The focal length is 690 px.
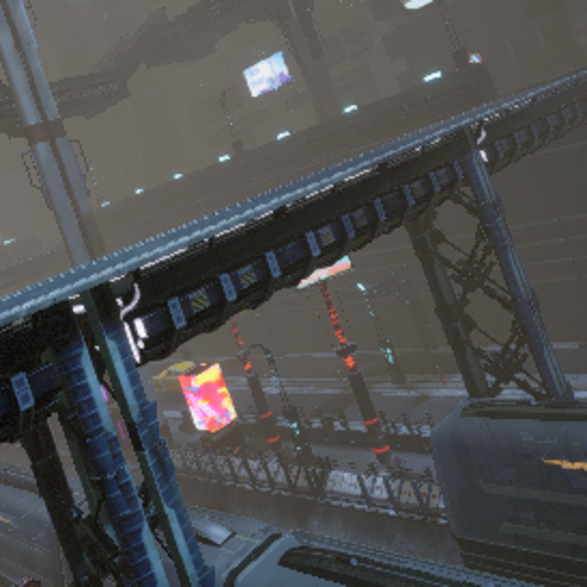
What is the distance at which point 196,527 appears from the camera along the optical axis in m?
17.9

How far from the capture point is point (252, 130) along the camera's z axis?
6438 cm

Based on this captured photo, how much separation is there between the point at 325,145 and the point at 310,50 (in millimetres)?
6737

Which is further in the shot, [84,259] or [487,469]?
[84,259]

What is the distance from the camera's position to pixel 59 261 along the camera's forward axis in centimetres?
6429

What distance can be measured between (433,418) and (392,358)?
537 cm

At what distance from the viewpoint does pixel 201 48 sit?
5017 centimetres

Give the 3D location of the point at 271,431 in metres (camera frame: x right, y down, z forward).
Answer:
(-1.21, 6.01, 33.66)

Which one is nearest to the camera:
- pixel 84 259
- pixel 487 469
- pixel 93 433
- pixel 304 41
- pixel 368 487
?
pixel 93 433

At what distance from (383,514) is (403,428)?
641 cm

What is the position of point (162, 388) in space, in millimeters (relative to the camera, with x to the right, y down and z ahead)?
(-9062, 6024, 47737)

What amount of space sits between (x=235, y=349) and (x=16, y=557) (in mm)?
28085

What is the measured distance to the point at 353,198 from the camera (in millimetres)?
16504

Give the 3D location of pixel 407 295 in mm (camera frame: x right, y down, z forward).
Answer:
(6056, -226, 39644)

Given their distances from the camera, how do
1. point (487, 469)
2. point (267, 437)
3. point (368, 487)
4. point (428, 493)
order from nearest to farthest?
point (487, 469) < point (428, 493) < point (368, 487) < point (267, 437)

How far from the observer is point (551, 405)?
1829 cm

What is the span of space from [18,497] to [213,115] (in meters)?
47.0

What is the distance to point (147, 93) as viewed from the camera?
243 feet

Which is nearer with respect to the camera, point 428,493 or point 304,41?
point 428,493

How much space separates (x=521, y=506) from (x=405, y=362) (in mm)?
18766

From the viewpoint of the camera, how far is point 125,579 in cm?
1261

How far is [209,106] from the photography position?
220 feet
